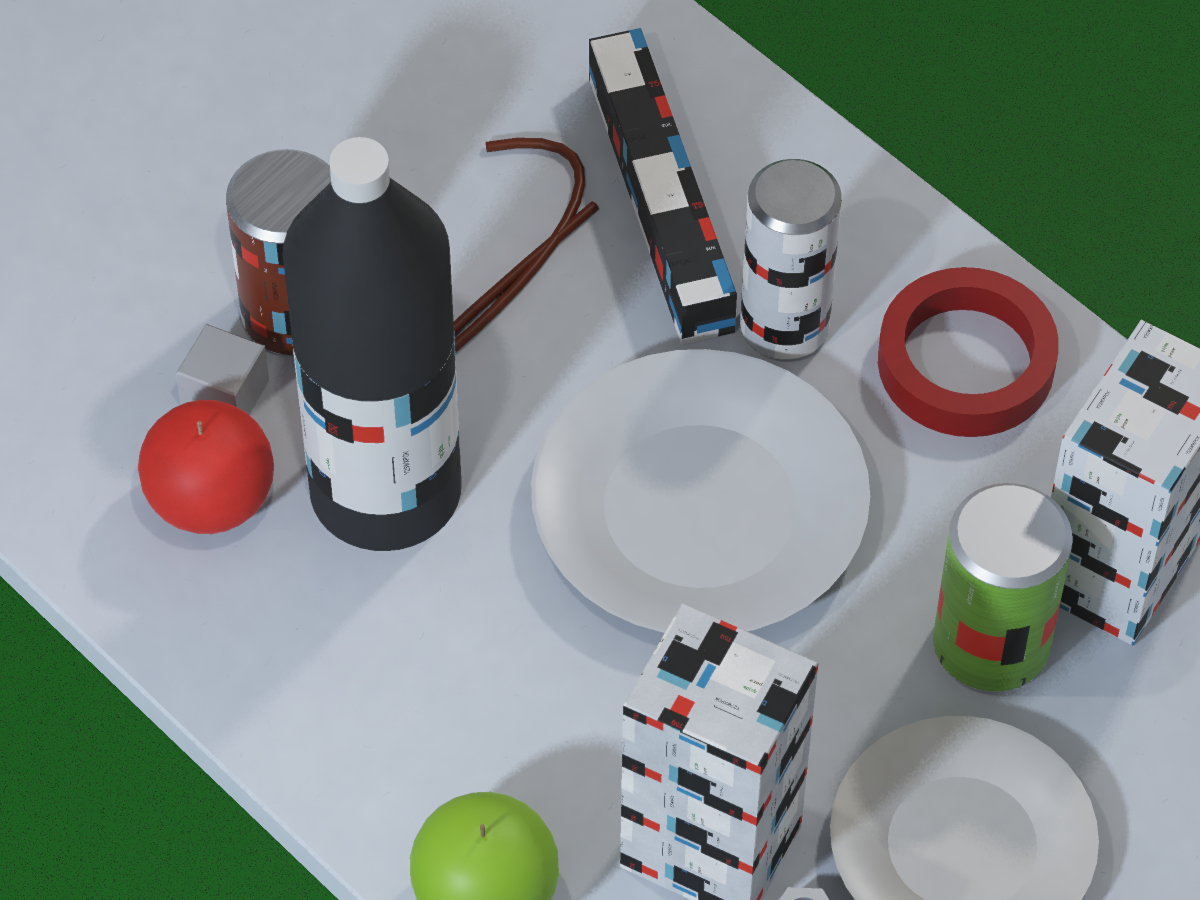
**Question:** What's the distance to pixel x=661, y=399 from the camera position (m)?
**Answer:** 2.22 m

**Question:** What's the camera depth reading for the box near x=715, y=759 (m)?
**Answer:** 1.92 m

**Question:** Determine the distance from pixel x=358, y=620 to the can near x=789, y=258. Use m.
**Answer:** 0.32 m

**Question:** If you measured straight from the box near x=715, y=759 to pixel x=558, y=332 with a ruler, what would you get (m)?
**Answer:** 0.42 m

